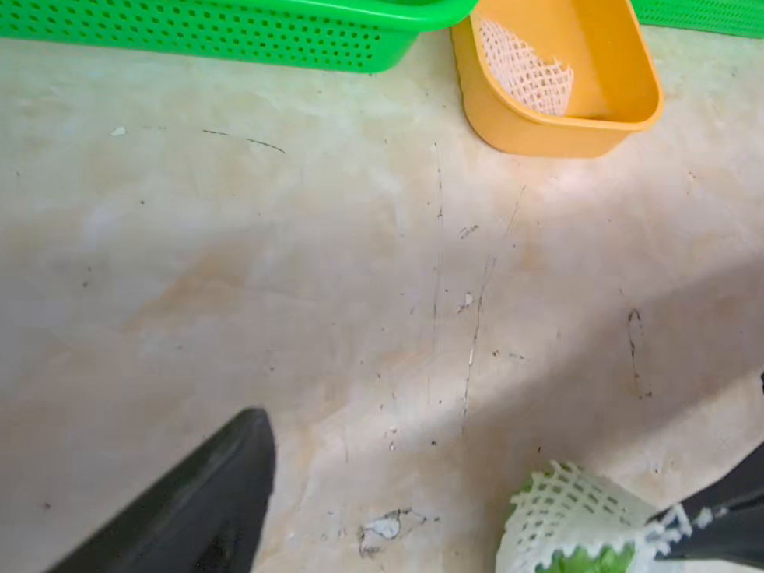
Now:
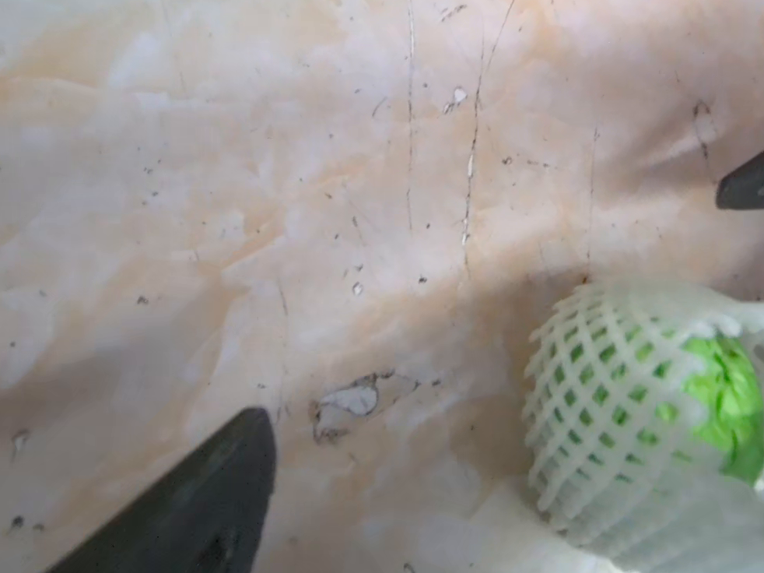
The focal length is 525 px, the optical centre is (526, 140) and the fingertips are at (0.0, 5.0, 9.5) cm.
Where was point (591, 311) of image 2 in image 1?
[548, 503]
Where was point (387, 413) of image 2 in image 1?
[405, 538]
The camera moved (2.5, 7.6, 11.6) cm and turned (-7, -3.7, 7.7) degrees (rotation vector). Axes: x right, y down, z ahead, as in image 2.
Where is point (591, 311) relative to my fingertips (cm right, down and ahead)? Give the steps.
Same point in image 1: (548, 503)
Lens distortion: small, but non-square pixels can throw off triangulation
Estimated depth ≈ 14.7 cm
Right of the camera ≈ 1.8 cm
Down from the camera ≈ 4.5 cm
From the fingertips = (right, down, depth) - fingertips = (1.8, 4.5, 14.7) - (0.0, 5.0, 9.5) = (1.8, -0.5, 5.2) cm
Between the fingers? no
